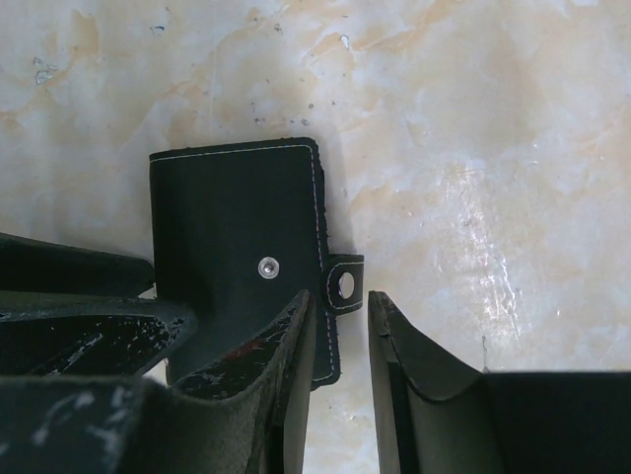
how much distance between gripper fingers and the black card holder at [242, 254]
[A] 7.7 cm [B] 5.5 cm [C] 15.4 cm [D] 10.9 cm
[B] 5.5 cm
